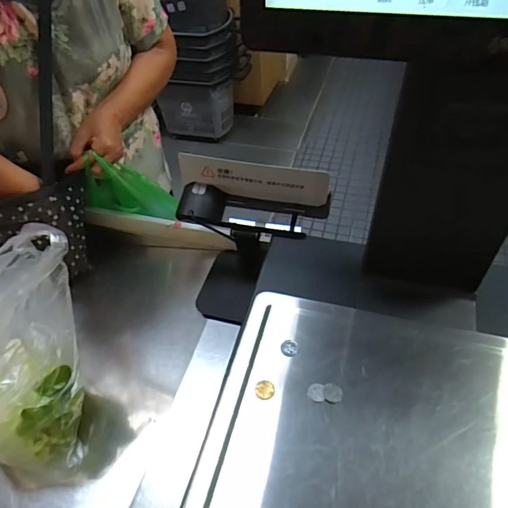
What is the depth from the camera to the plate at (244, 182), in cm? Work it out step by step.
Edge pixels: (180, 170), (329, 190)
True size parallel to the image plane ~ 23.3 cm
Size in the image = sqrt((329 - 180)**2 + (190 - 170)**2) = 150 px
Focal length ~ 420 px
Depth = focal length * true size / size in the image = 420 * 23.3 / 150 = 65.2 cm
